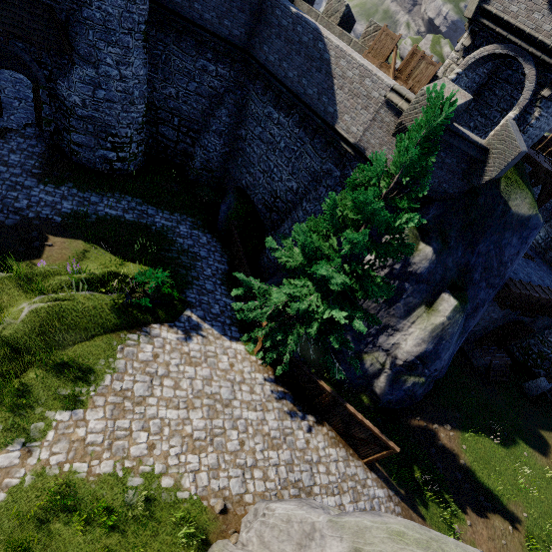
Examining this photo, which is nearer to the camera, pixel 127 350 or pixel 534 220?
pixel 127 350

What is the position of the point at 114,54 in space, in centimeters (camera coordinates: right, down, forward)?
(-753, -1026, 1510)

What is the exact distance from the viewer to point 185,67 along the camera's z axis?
1818 centimetres

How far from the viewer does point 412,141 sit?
8.65 meters

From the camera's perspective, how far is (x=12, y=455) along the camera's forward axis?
7102mm

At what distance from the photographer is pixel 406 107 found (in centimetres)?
1251

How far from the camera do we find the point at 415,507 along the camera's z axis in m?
13.2

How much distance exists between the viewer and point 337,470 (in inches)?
455

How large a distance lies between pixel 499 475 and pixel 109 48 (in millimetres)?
28325

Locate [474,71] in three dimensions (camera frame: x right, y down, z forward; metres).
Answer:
(9.27, -9.54, 15.39)

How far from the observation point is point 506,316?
20.1 meters

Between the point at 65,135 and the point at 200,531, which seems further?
the point at 65,135

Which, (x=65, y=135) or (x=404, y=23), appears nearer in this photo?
(x=65, y=135)

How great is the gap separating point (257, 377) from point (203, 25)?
17.2 m

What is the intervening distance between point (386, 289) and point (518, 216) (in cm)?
898

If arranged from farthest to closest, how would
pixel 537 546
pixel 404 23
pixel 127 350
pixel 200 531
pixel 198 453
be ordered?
pixel 404 23, pixel 537 546, pixel 127 350, pixel 198 453, pixel 200 531

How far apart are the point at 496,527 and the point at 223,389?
48.5 ft

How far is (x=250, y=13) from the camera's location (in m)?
16.0

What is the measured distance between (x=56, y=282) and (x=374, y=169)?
1029 centimetres

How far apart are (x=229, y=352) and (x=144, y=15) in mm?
15625

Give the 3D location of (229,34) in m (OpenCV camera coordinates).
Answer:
(-2.40, -12.23, 16.62)

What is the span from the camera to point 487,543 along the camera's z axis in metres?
13.8

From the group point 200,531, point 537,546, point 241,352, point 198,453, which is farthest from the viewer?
point 537,546
